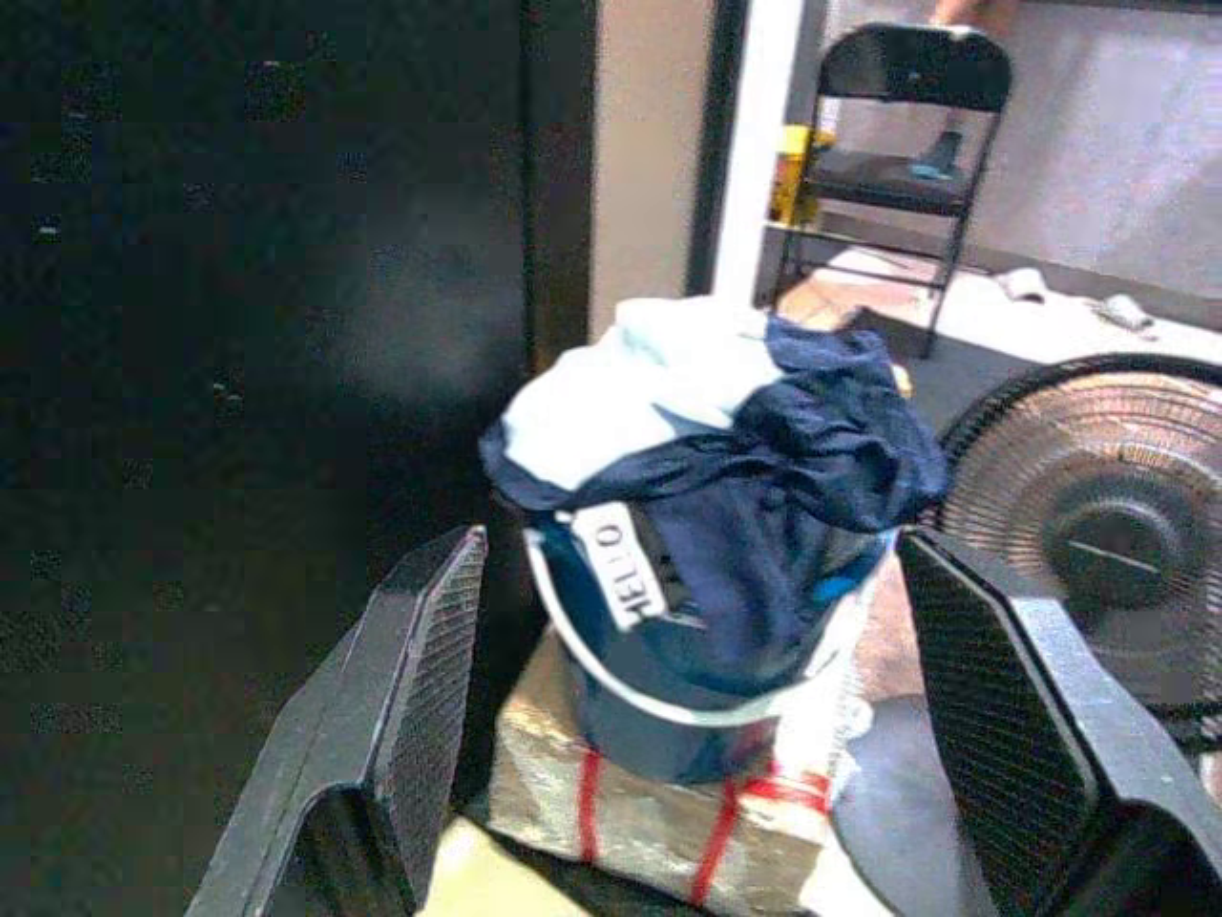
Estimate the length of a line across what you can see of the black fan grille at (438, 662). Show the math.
True size ≈ 3.3 cm
Edge pixels: (398, 847), (461, 558)
Size in the image = √((461 − 398)² + (847 − 558)²) = 296 px
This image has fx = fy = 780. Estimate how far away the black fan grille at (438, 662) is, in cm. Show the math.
Depth = focal length × true size ÷ size in the image = 780 × 3.3 ÷ 296 = 8.7 cm
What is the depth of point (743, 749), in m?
0.691
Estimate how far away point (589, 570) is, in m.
0.525
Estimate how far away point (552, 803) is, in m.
0.780
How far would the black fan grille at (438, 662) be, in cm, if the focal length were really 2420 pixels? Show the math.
Depth = focal length × true size ÷ size in the image = 2420 × 3.3 ÷ 296 = 27.0 cm
